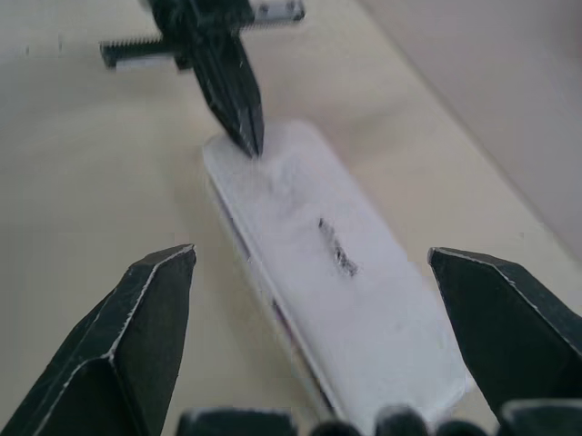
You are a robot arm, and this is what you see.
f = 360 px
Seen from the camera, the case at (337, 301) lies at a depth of 18.9 cm.
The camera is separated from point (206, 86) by 20.8 cm.
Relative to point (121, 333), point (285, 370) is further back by 13.2 cm.
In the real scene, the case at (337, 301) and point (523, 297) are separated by 12.7 cm, point to point.
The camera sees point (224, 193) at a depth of 21.4 cm.
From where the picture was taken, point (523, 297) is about 6.7 cm away.
